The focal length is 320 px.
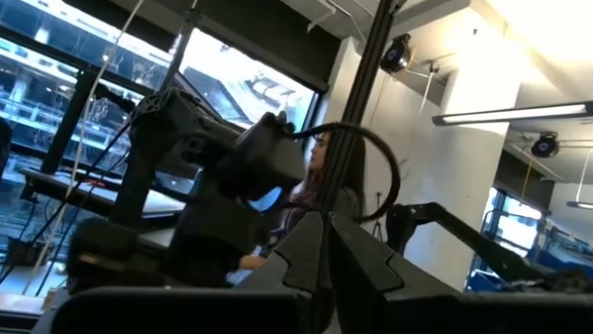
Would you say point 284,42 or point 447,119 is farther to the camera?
point 284,42

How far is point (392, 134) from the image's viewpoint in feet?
11.567

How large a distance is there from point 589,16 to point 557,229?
11.245 ft

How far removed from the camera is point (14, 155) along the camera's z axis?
8.883ft

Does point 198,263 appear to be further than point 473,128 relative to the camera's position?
No

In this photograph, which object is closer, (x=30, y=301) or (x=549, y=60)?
(x=30, y=301)

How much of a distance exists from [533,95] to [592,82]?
46.6 centimetres

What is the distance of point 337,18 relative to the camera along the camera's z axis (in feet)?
11.151

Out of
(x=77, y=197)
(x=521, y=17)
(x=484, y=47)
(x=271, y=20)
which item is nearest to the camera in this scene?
(x=77, y=197)

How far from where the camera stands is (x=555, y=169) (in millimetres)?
5095

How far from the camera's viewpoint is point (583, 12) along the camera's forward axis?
245.9cm

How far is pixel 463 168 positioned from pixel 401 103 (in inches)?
37.55

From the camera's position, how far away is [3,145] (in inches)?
94.33

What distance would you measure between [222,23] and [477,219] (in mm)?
3159

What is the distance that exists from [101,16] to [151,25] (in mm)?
415

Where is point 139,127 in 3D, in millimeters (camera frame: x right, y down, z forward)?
(-271, -68, 548)

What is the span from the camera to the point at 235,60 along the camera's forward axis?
3.362 meters

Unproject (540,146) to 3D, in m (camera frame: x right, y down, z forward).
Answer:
(3.478, -0.296, 4.573)

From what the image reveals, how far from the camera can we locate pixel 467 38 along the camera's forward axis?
2980 mm

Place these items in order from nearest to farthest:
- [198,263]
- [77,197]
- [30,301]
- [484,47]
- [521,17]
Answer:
[198,263] → [30,301] → [77,197] → [521,17] → [484,47]

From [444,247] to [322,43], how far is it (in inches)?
99.89

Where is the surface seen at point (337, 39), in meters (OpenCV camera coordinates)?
(0.462, -1.456, 3.668)

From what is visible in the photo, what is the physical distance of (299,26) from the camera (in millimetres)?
3506
